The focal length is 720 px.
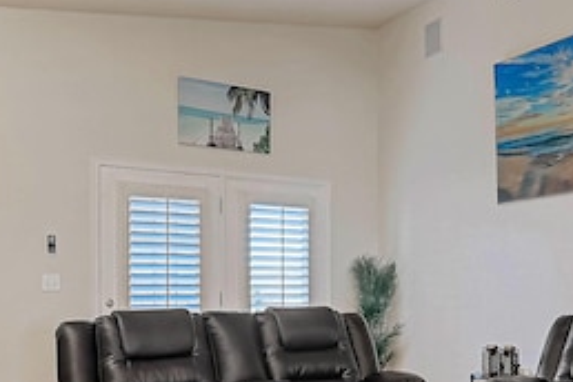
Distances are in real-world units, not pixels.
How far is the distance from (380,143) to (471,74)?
1.32 m

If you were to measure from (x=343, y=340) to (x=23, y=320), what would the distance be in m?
2.34

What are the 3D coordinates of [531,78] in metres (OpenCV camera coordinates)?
(1.71, -0.77, 5.00)

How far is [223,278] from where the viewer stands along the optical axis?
235 inches

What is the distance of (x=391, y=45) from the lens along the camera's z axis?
6681mm

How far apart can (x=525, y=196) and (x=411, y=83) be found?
178 cm

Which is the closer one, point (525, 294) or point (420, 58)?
point (525, 294)

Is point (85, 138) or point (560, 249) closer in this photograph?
point (560, 249)

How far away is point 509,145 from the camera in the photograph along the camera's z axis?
16.9ft

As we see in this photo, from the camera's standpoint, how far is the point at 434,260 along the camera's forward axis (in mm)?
5927

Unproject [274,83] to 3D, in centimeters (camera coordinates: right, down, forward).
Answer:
(-8, -90, 641)

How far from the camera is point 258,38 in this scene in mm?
6388

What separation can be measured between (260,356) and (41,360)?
1871 mm

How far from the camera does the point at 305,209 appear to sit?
21.0 feet

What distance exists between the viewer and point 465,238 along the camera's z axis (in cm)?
556

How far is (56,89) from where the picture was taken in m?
5.64

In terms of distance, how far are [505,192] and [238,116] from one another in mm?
2324

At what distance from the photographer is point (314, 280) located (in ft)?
20.8

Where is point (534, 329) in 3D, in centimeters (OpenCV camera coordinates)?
(174, 97, 483)

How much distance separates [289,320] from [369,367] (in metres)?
0.61
